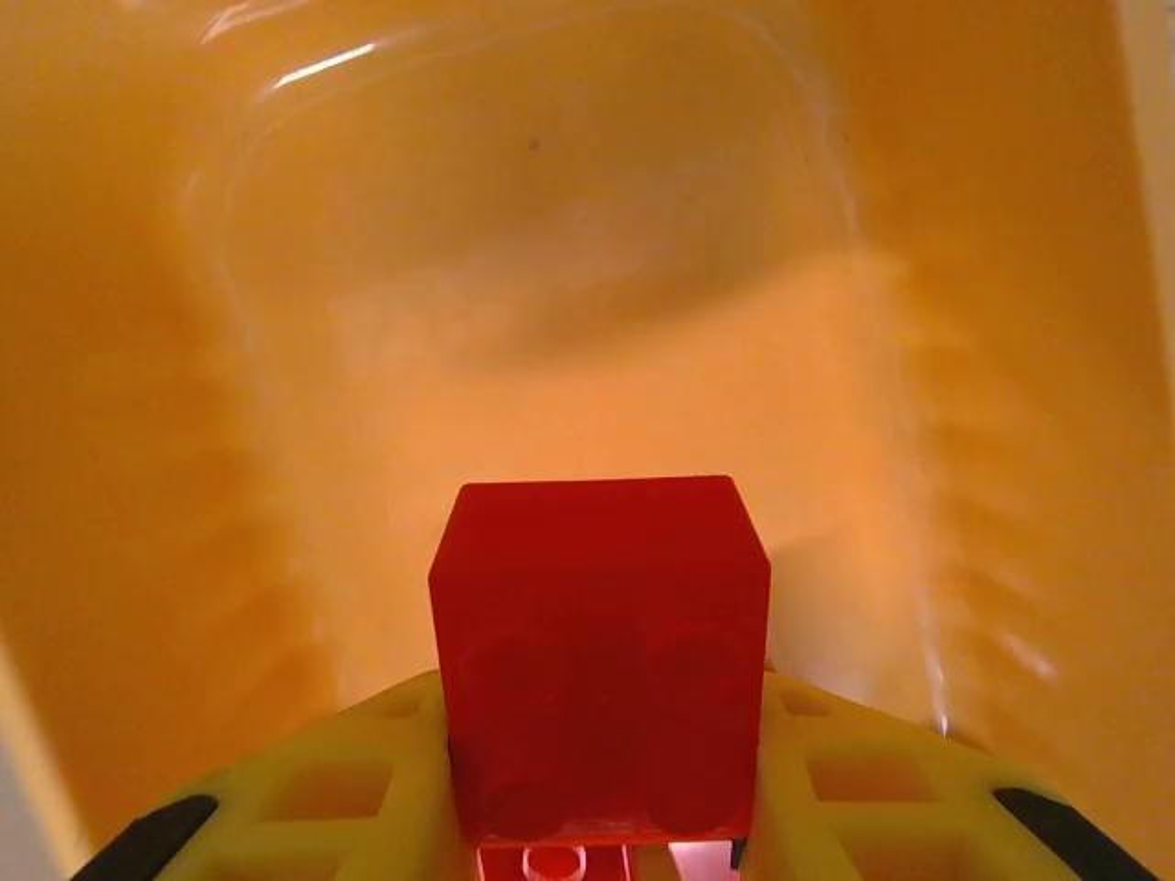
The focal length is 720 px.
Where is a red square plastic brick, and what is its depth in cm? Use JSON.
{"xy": [601, 604], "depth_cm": 6.4}
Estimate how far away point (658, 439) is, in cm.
15.2
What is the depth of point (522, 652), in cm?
6.5
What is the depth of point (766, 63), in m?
0.137
